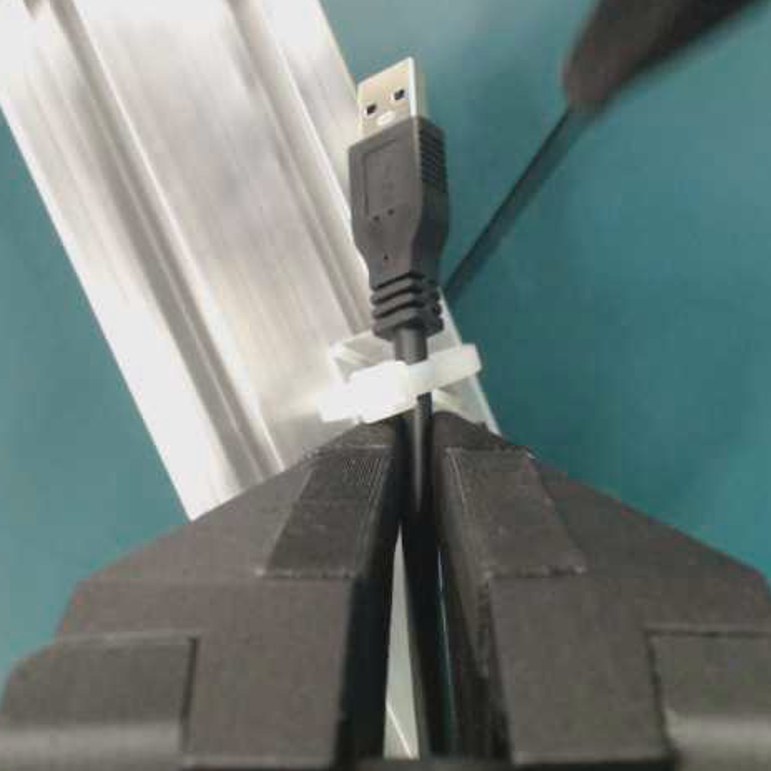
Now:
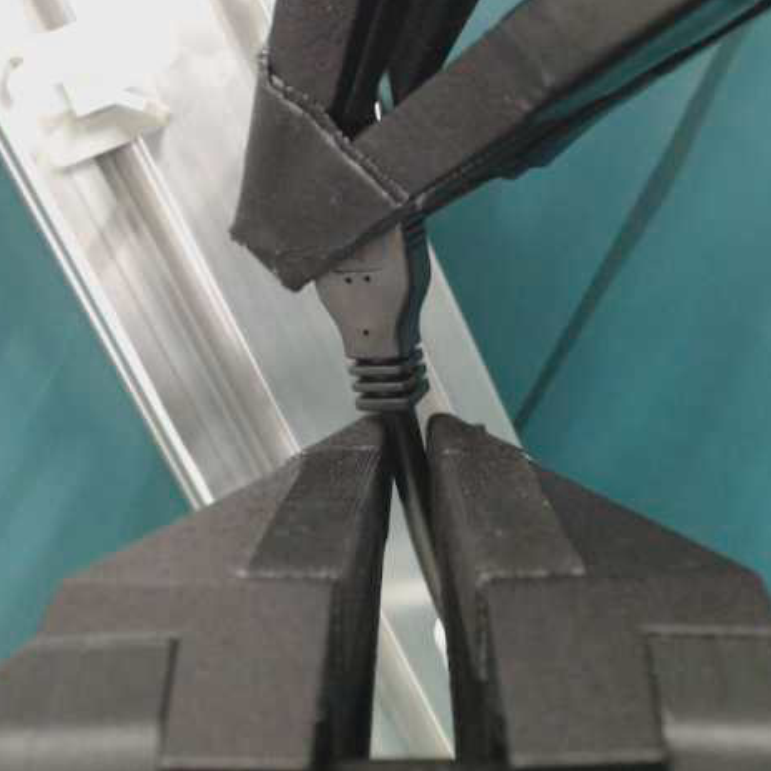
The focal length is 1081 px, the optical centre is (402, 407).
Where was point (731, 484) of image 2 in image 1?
[704, 382]
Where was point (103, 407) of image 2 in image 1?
[9, 218]
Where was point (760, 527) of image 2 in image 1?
[737, 435]
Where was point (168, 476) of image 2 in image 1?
[67, 292]
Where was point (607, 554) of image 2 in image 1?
on the gripper
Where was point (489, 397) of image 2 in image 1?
hidden
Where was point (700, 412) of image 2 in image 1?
[668, 299]
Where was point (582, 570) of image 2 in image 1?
on the gripper
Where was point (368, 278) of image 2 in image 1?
moved
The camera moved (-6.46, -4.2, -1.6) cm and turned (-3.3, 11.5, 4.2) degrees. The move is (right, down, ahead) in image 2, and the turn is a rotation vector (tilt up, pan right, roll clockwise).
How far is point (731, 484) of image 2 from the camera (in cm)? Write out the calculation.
Same point in image 1: (704, 382)
Lens distortion: small
With the camera's turn undone = (704, 382) rotated by (3.3, -11.5, -4.2) degrees = (476, 308)
Parallax in x = 476 − 731 = -255 px
Pixels from centre = 476 − 402 = 74 px
Depth = (focal length × move right − pixels from centre × move ahead) ÷ parallax = (1081 × (-6.46) − 74 × (-1.6)) ÷ (-255) = (-6983.26 − (-118.4)) ÷ (-255) = -6864.86 ÷ (-255) = 26.9 cm
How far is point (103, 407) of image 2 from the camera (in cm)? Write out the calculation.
Same point in image 1: (9, 218)
Lens distortion: small
With the camera's turn undone = (9, 218) rotated by (3.3, -11.5, -4.2) degrees = (-284, 171)
Parallax in x = -284 − 103 = -387 px
Pixels from centre = -284 − 402 = -686 px
Depth = (focal length × move right − pixels from centre × move ahead) ÷ parallax = (1081 × (-6.46) − (-686) × (-1.6)) ÷ (-387) = (-6983.26 − 1097.6) ÷ (-387) = -8080.86 ÷ (-387) = 20.9 cm
